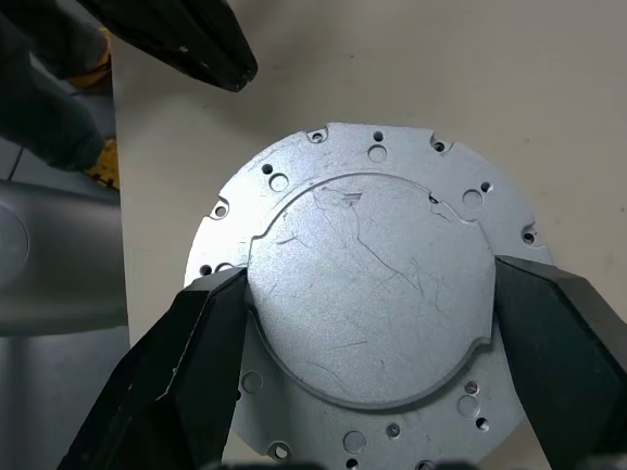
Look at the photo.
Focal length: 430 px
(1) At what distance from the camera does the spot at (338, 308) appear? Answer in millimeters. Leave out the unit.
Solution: 94
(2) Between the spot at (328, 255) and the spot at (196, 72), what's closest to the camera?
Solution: spot at (328, 255)
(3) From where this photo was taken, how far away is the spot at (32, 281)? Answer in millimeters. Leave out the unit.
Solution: 257
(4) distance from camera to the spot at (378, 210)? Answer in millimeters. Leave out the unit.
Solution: 99
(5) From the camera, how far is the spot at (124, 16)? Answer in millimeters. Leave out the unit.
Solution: 117
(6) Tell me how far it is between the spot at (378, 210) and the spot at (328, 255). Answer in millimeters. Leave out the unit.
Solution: 16
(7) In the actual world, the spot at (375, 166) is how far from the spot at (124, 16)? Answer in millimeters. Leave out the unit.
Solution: 82
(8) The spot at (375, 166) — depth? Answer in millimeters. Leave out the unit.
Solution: 102
